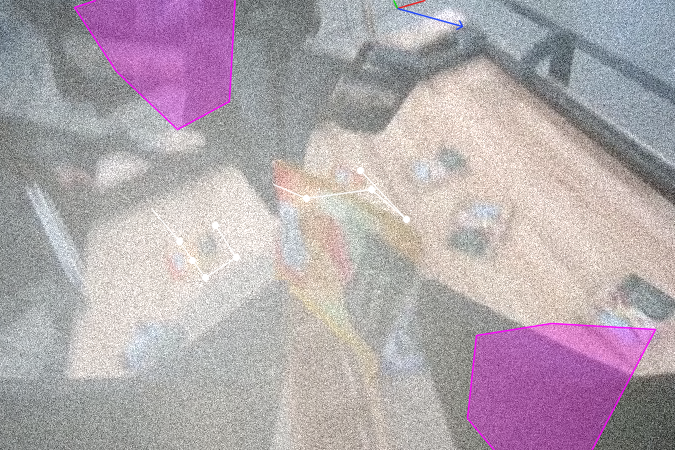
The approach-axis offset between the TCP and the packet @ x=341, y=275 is 2.6 centimetres.
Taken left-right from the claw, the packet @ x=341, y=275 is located 0.3 centimetres to the left.
